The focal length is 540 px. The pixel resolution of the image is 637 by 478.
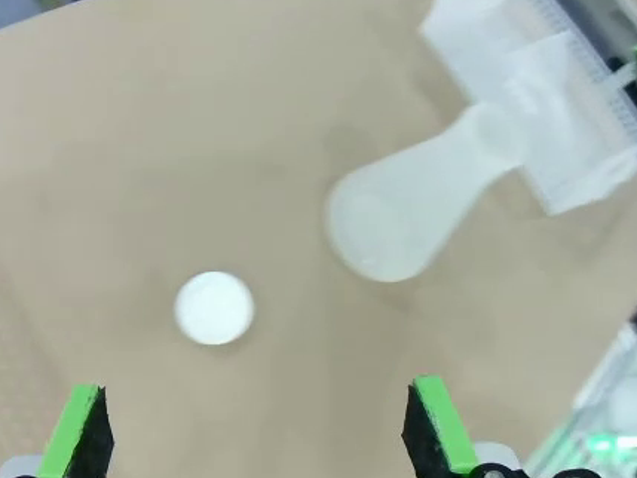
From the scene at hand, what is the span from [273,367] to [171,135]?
0.20m

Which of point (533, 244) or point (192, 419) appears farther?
point (533, 244)

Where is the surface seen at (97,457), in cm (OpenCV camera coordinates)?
(-5.7, 5.8, 12.5)

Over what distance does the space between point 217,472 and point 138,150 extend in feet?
0.83

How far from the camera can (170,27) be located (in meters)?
0.46

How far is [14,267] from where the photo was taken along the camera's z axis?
1.106 ft

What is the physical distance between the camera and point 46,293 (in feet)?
1.12

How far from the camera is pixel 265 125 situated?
464mm

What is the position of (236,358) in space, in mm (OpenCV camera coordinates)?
(-59, 87, 382)

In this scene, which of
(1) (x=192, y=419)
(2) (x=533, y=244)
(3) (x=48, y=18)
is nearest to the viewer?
(1) (x=192, y=419)

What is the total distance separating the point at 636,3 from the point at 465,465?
169.5 cm

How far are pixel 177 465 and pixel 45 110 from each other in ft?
0.96

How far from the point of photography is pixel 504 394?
46.9 cm

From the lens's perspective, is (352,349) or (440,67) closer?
(352,349)

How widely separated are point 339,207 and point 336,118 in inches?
3.77

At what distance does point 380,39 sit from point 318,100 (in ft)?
0.44

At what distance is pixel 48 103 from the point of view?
39.0 centimetres

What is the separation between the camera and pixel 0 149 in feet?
1.18

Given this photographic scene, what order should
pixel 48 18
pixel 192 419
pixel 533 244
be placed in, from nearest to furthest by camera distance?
pixel 192 419
pixel 48 18
pixel 533 244

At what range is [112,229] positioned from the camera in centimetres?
37.7

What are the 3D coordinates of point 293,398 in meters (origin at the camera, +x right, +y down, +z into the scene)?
(-0.017, 0.119, 0.389)

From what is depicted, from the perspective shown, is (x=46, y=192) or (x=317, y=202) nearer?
(x=46, y=192)

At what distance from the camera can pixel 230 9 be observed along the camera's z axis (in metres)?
0.50
